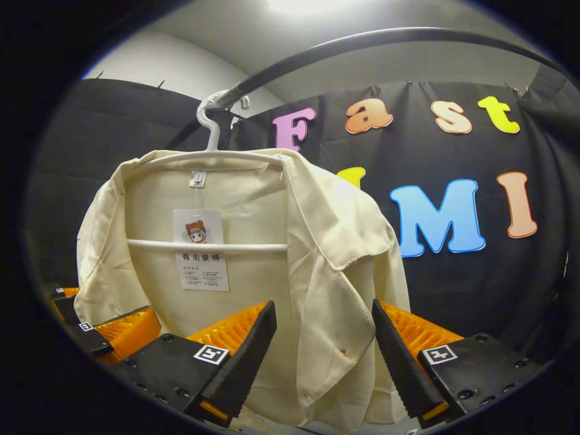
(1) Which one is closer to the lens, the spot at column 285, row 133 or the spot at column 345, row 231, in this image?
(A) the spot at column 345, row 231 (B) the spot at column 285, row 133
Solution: (A)
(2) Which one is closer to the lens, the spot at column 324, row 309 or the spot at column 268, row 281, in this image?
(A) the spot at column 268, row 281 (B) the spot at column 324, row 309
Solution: (B)
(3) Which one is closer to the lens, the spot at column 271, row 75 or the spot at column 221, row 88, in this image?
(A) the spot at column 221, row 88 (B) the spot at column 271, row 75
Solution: (B)
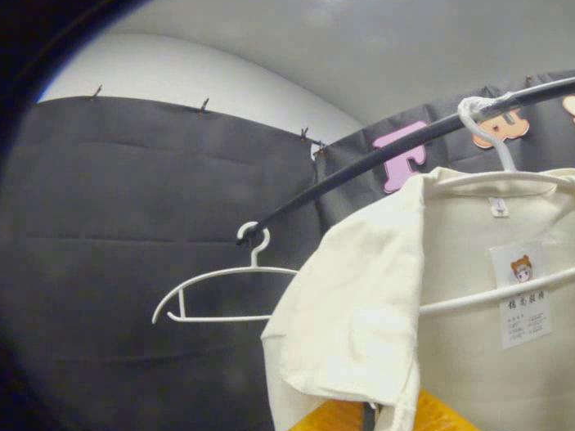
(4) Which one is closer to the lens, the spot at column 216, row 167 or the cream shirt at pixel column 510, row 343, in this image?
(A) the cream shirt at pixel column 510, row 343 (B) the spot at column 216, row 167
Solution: (A)
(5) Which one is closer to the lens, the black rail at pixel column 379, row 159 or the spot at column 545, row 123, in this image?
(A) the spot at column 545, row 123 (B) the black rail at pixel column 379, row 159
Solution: (B)
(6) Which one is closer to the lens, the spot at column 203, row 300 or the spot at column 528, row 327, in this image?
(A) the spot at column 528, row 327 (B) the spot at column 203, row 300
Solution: (A)
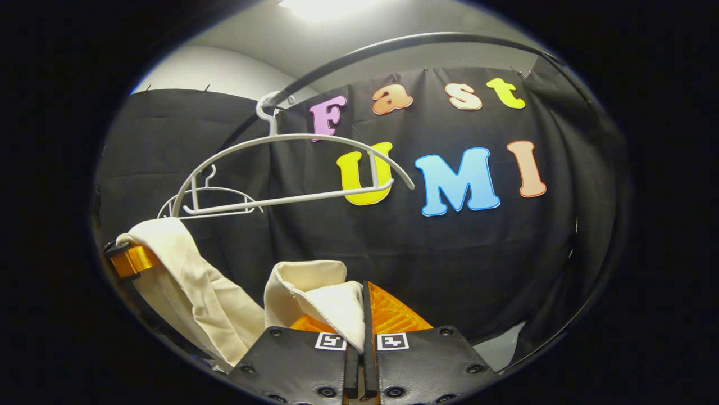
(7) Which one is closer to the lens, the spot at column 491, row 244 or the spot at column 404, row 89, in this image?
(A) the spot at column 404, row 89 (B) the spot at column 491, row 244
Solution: (B)
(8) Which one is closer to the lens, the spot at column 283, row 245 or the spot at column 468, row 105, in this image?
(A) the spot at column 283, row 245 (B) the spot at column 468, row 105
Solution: (B)
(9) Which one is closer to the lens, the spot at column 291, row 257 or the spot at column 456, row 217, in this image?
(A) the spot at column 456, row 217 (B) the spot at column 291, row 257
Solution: (A)
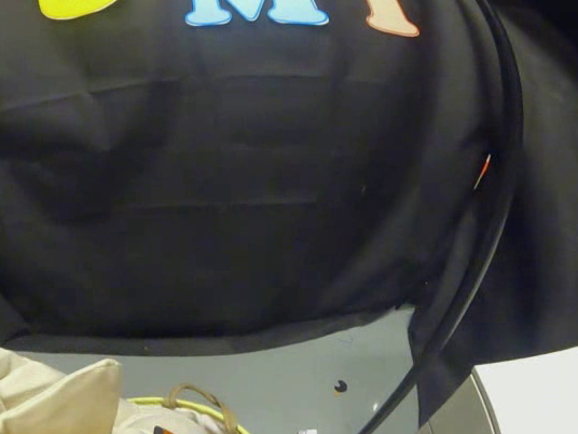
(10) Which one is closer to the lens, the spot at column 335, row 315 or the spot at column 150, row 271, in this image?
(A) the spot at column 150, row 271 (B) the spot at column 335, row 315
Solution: (A)
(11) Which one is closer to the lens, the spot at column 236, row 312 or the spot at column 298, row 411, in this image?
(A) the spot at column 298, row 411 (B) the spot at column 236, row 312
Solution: (A)
